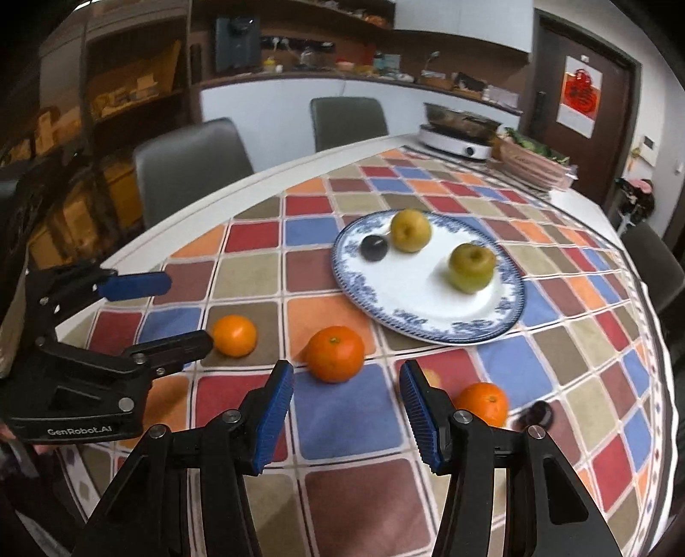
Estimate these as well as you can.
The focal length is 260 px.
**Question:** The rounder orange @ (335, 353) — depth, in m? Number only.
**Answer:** 0.167

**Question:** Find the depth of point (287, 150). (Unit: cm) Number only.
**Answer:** 106.8

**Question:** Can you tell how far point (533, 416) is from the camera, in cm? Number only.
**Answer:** 14.5

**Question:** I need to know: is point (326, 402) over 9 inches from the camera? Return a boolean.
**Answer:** False

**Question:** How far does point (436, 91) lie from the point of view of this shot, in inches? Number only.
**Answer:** 55.3

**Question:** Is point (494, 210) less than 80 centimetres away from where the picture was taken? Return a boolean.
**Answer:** True

